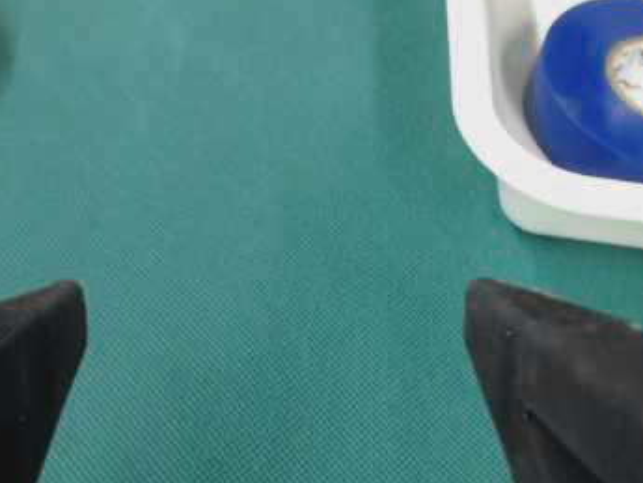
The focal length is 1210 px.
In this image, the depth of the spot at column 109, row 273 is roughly 29.9cm.
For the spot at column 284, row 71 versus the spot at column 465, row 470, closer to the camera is the spot at column 465, row 470.
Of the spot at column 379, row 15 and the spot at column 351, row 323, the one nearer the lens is the spot at column 351, row 323.
